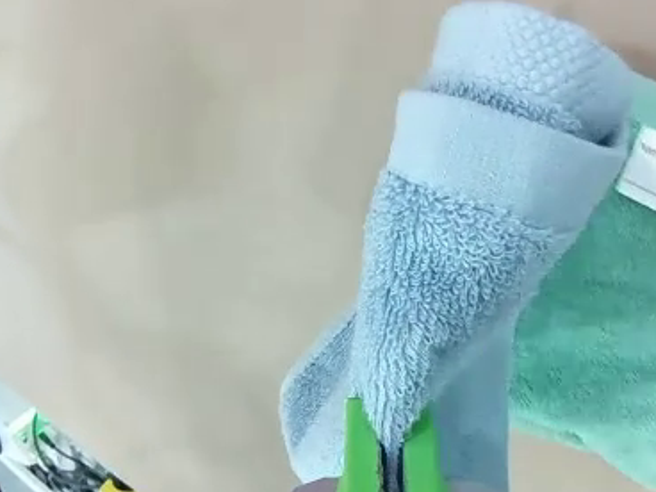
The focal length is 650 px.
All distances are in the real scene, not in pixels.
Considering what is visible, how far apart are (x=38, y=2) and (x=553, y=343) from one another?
1.558 feet

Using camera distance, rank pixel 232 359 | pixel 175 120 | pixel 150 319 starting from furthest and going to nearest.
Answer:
1. pixel 150 319
2. pixel 232 359
3. pixel 175 120

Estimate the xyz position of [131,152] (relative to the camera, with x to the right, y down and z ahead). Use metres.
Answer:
(-0.150, -0.072, 0.473)

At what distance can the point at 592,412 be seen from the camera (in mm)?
291

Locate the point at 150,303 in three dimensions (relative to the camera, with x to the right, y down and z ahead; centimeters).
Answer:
(-14.8, 4.7, 52.3)

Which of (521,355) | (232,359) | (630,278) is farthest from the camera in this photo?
(232,359)

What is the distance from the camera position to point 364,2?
0.324m

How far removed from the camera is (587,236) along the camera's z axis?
0.891 ft

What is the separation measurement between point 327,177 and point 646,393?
0.212 meters

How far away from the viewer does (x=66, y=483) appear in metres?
1.096

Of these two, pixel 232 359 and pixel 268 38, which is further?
pixel 232 359

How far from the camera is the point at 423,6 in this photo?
30.7 cm

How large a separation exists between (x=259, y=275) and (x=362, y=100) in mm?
150

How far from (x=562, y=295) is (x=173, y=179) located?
0.285 m

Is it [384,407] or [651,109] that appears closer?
[384,407]

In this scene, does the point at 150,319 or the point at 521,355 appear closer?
the point at 521,355

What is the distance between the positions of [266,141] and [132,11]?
0.147 meters

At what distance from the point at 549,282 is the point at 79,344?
0.503m

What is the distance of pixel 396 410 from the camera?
0.427 feet

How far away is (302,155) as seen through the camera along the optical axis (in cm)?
38.1

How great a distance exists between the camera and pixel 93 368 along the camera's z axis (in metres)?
0.625

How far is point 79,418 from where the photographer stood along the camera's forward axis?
0.694m

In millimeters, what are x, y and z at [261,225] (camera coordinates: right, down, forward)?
(-44, -14, 419)
